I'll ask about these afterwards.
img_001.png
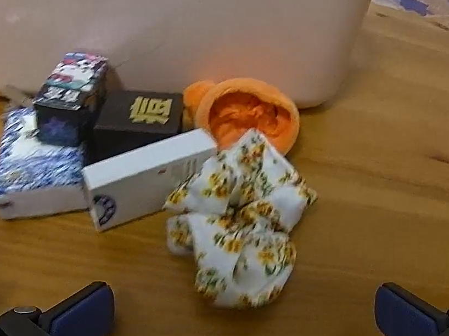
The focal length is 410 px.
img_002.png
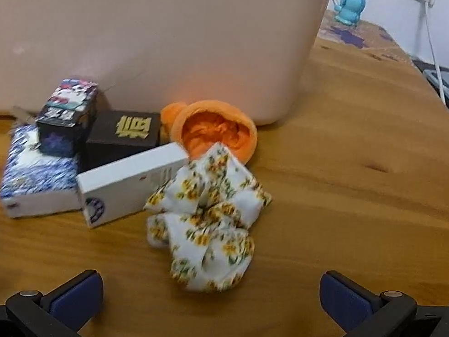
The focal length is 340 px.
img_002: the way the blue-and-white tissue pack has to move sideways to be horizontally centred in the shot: right.
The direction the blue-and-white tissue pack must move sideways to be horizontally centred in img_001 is right.
